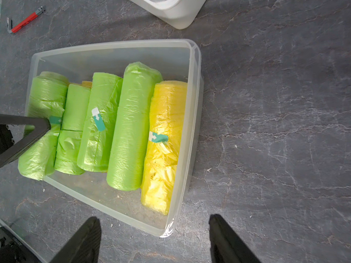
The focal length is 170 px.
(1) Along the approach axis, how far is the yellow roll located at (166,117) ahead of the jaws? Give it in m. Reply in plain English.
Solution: Along the gripper's pointing direction, the yellow roll located at (166,117) lies ahead of the fingertips by 0.107m.
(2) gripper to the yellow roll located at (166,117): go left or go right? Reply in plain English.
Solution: Relative to the gripper, the yellow roll located at (166,117) is on the right.
